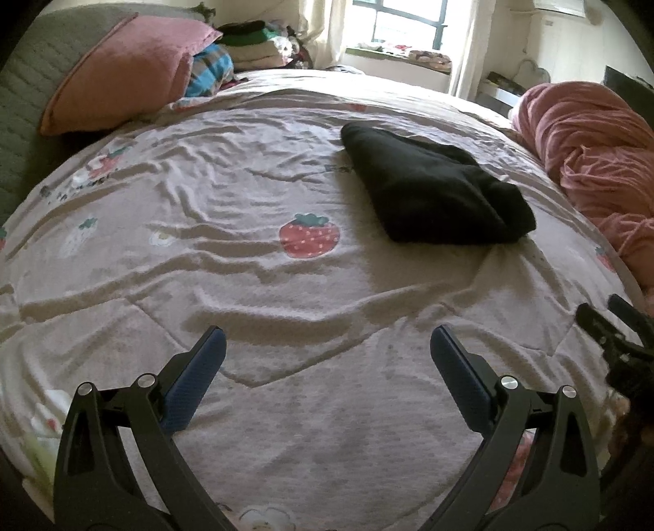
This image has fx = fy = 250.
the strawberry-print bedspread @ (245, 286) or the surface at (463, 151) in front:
The strawberry-print bedspread @ (245, 286).
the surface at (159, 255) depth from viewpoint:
20 centimeters.
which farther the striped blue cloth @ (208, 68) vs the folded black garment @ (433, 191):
The striped blue cloth.
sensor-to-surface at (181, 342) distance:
14 centimeters.
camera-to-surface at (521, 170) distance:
46 centimeters.
